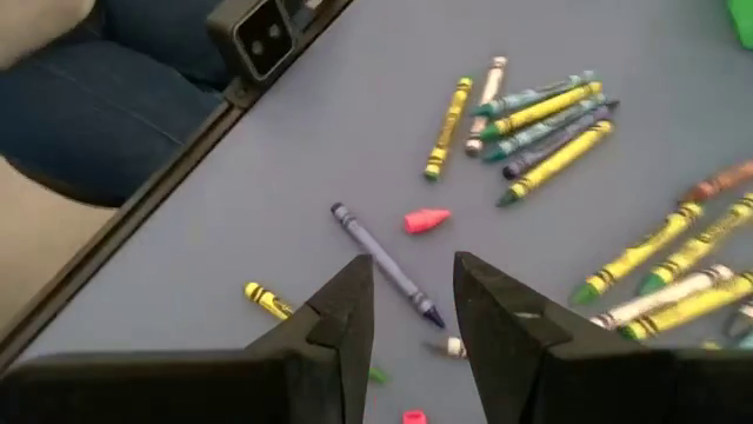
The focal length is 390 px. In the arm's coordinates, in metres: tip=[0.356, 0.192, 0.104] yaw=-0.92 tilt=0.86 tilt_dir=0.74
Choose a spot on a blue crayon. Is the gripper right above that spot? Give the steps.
Blue crayon: pixel (382, 265)
Going straight down, the gripper lands at: (416, 340)
Error right in the image ≈ -0.017 m
Error up in the image ≈ 0.041 m
Image right, in the arm's axes = (cos(yaw), sin(yaw)) = (cos(-0.92), sin(-0.92)) = (0.606, -0.796)
Image up, in the arm's axes = (-sin(yaw), cos(yaw)) = (0.796, 0.606)
Move = error right × image right + error up × image up = -0.017 × (0.606, -0.796) + 0.041 × (0.796, 0.606) = (0.022, 0.038) m
Target = tip + move = (0.356, 0.192) + (0.022, 0.038) = (0.378, 0.230) m
Distance to move = √(0.022² + 0.038²) = 0.044 m
Lined up (within 0.02 m)? 0.044 ≥ 0.02, so no
